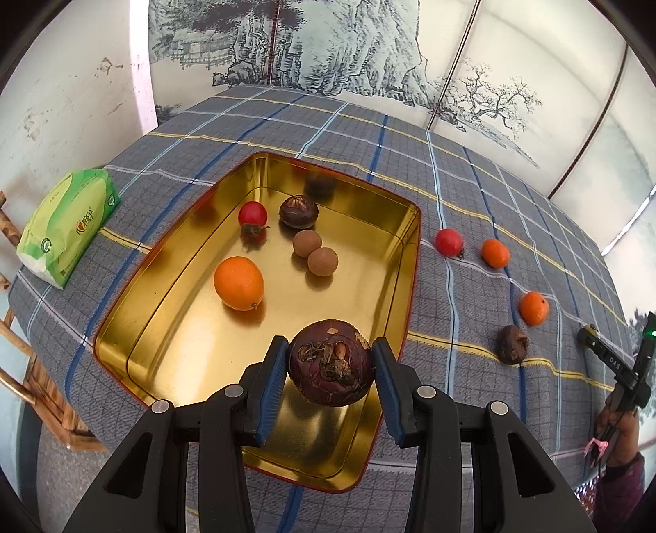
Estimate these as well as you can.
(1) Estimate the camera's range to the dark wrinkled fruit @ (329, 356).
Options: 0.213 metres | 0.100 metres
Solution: 0.100 metres
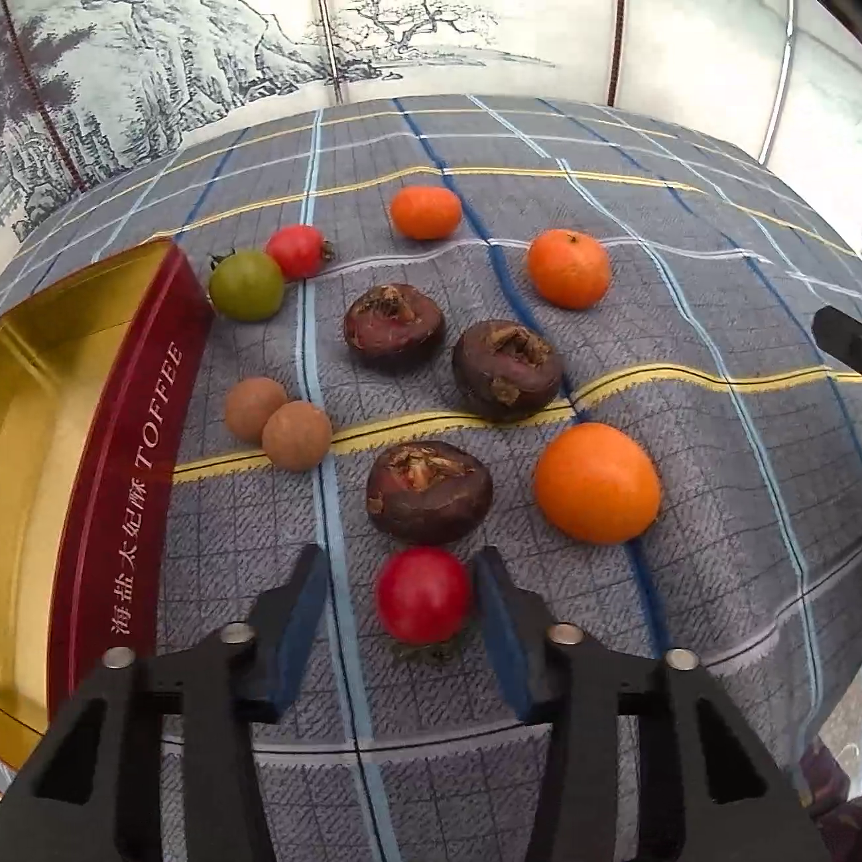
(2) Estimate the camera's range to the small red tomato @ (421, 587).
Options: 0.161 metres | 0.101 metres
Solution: 0.101 metres
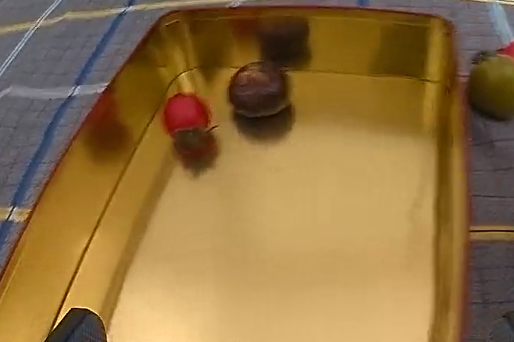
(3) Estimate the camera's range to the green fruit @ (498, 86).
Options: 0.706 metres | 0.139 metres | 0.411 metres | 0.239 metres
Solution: 0.239 metres
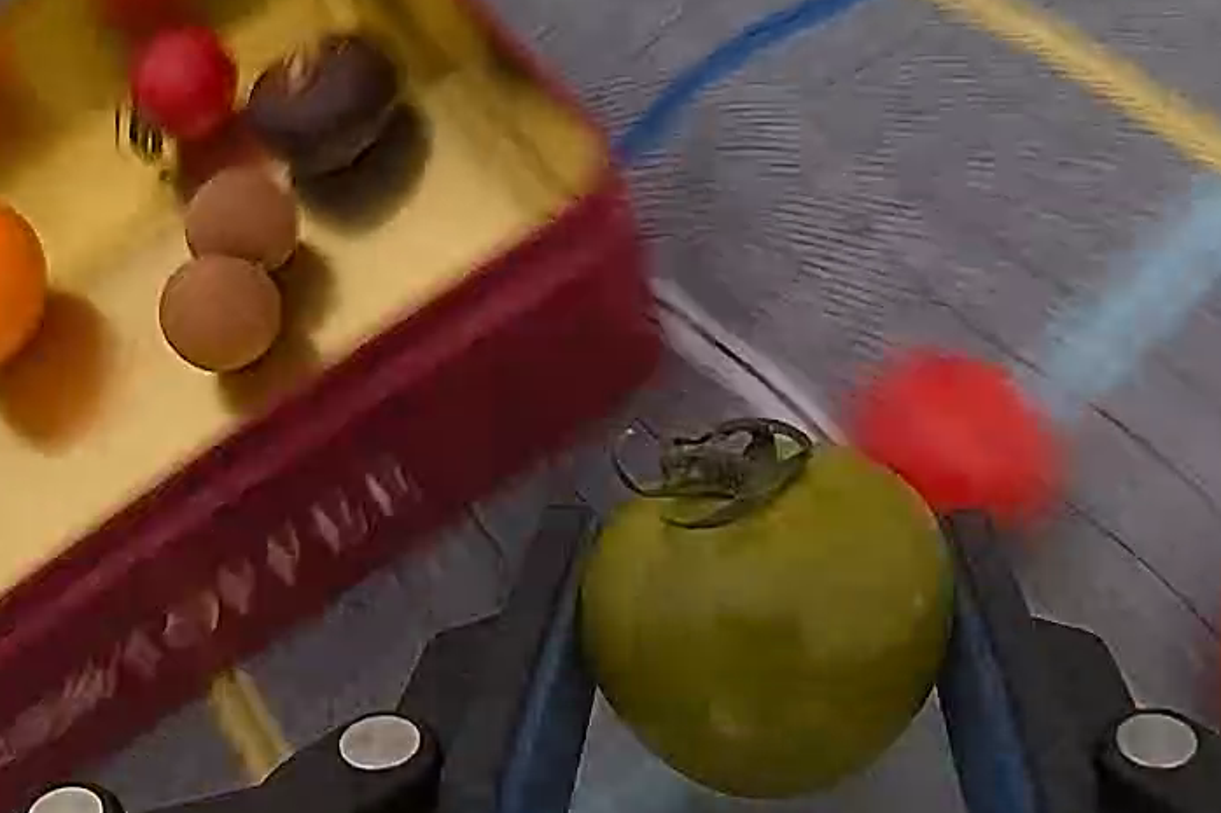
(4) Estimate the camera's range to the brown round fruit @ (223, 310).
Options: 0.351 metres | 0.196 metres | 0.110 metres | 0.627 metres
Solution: 0.196 metres
